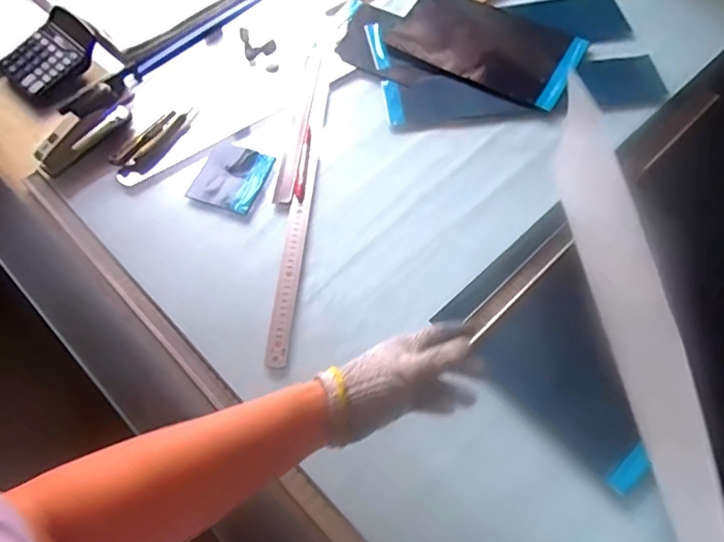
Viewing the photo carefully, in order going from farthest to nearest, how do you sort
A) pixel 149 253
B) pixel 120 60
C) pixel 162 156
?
pixel 120 60
pixel 162 156
pixel 149 253

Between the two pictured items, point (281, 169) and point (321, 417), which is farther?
point (281, 169)

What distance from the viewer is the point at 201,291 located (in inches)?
27.81

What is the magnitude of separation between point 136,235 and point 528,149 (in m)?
0.588

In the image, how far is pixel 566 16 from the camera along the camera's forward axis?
95.9 cm

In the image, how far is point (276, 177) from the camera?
788 millimetres

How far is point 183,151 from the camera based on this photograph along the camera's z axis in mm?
824

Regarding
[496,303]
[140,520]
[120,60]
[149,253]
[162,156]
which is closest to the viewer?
[140,520]

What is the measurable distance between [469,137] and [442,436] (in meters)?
0.468

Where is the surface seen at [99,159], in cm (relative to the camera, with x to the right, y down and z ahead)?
(-39.8, -16.6, 81.9)

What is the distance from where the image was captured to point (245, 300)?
0.697 meters

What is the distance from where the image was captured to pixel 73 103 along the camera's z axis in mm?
861

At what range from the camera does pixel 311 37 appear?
943 mm

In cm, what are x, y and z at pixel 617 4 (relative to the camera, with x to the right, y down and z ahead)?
(45.1, -46.7, 97.9)

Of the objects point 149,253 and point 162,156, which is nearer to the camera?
point 149,253

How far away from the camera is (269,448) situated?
0.393 m

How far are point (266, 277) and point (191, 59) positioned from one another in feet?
1.451

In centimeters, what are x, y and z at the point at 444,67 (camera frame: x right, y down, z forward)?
(13.7, -33.7, 92.0)

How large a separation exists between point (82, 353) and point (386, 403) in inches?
17.28

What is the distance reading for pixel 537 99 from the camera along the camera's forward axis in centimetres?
86.5

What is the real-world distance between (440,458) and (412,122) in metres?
0.514

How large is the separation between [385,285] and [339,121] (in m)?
0.291
